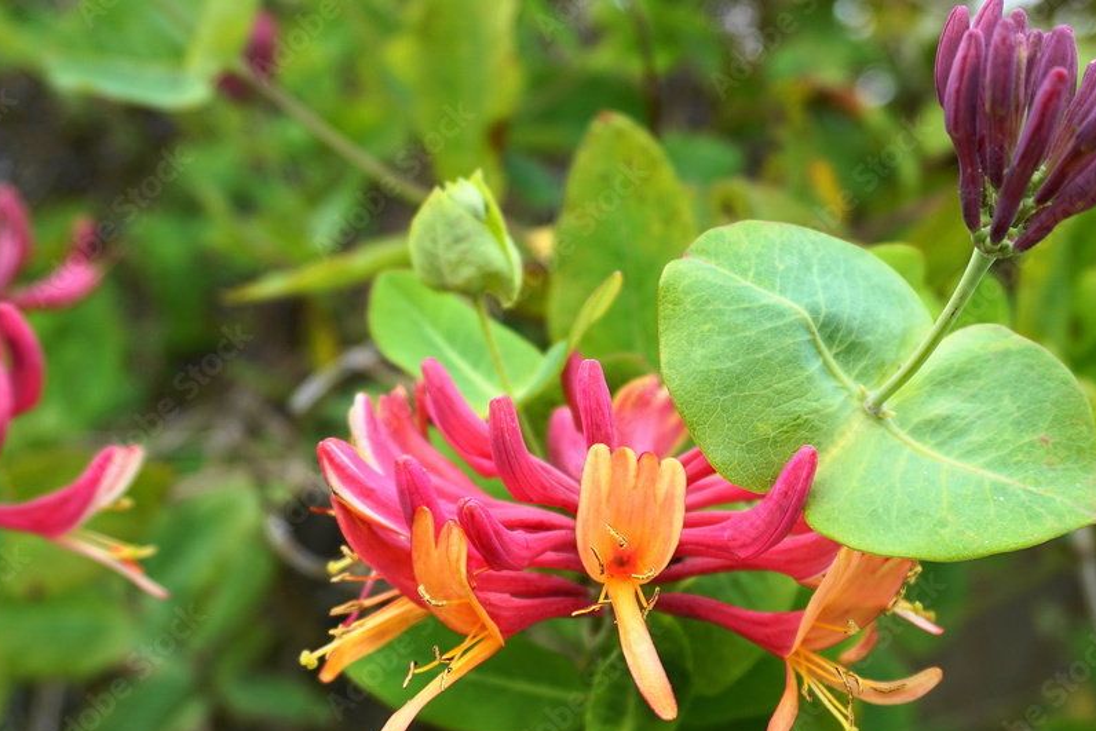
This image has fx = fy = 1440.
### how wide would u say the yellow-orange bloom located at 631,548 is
1.1 centimetres

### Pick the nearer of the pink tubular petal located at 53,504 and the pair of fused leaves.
the pair of fused leaves

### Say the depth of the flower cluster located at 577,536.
15.6 centimetres

